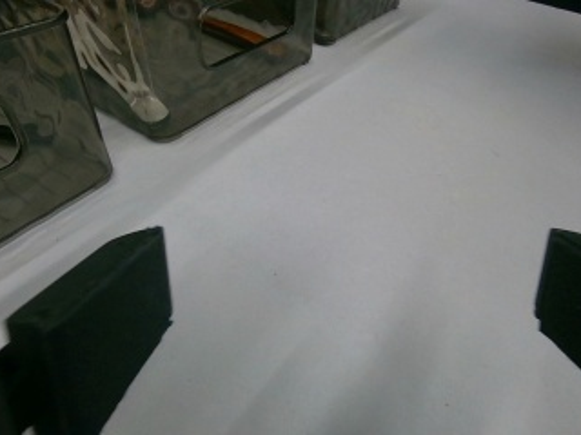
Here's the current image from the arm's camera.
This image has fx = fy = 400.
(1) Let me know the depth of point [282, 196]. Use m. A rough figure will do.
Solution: About 0.20 m
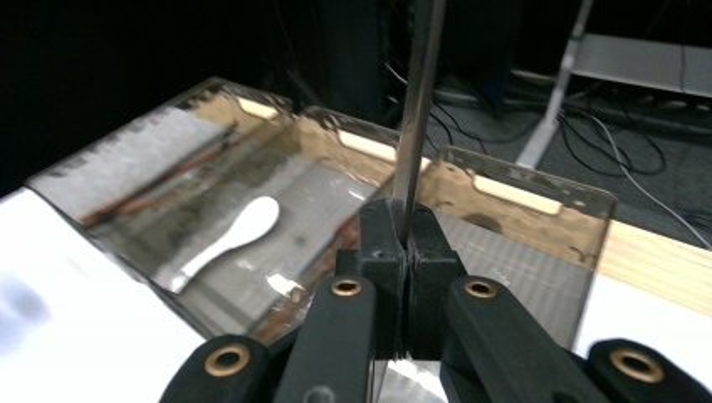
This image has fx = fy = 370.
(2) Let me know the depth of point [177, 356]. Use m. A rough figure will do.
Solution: About 0.31 m
